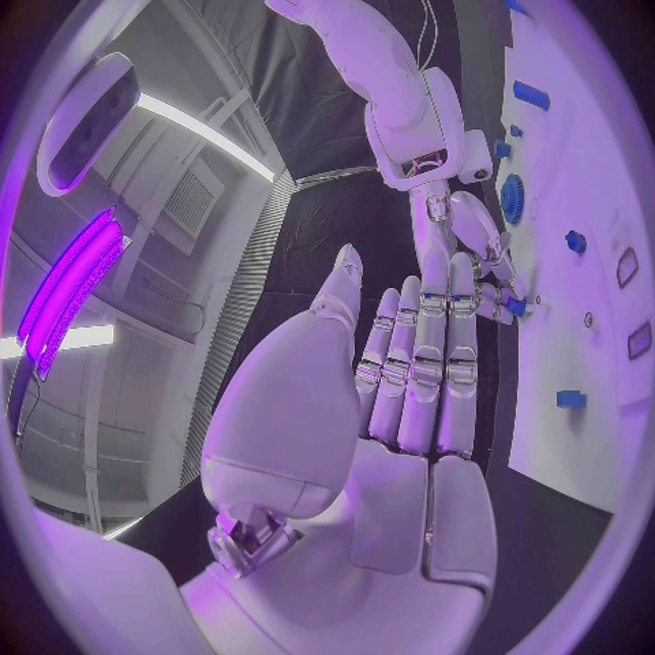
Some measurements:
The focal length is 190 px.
Q1. Find the distance between the spot at (190,433) and the camera. Reply in plain English.
A1. The camera is separated from the spot at (190,433) by 124 centimetres.

Q2. Find the distance between the spot at (183,366) and the camera. Reply in plain English.
A2. The camera is separated from the spot at (183,366) by 149 centimetres.

Q3. Find the distance between the spot at (253,281) and the camera. Reply in plain English.
A3. The camera is separated from the spot at (253,281) by 128 centimetres.

Q4. Find the distance between the spot at (210,249) and the camera. Reply in plain English.
A4. The camera is separated from the spot at (210,249) by 176 centimetres.

Q5. Find the distance between the spot at (306,158) and the camera. Reply in plain English.
A5. The camera is separated from the spot at (306,158) by 109 centimetres.

